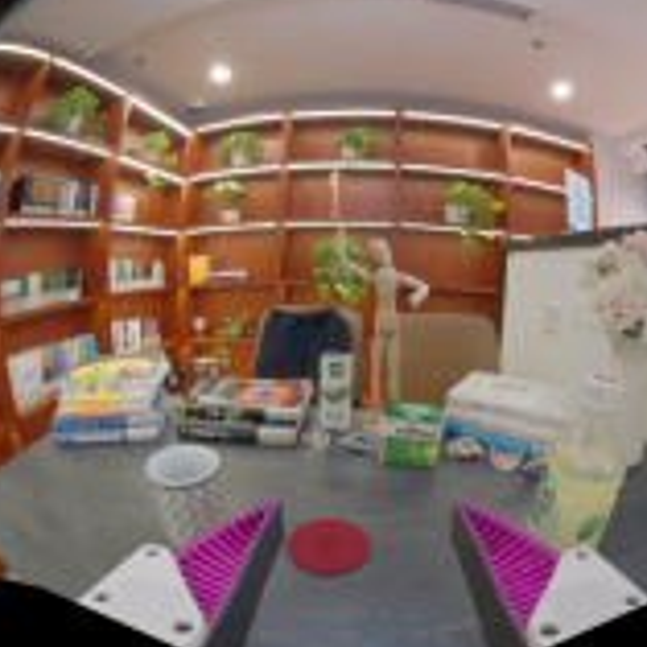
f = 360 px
* **the grey table located at (356, 607) depth from viewpoint (cm):** 23.5
* **d(the grey table located at (356, 607), the point at (335, 228)) (cm):** 254.0
* **the white cup located at (183, 484)–the red coaster located at (331, 546) distance (cm):** 16.2
* **the red coaster located at (331, 546) observed depth (cm):** 31.8
* **depth of the point at (187, 410) (cm):** 60.1
* **closer to viewer the white cup located at (183, 484) vs the point at (335, 290):** white cup located at (183, 484)
* **which farther the point at (146, 282) vs the point at (430, 541):** point at (146, 282)
* **Euclidean distance the point at (187, 410) to the point at (430, 541) (cm):** 46.2
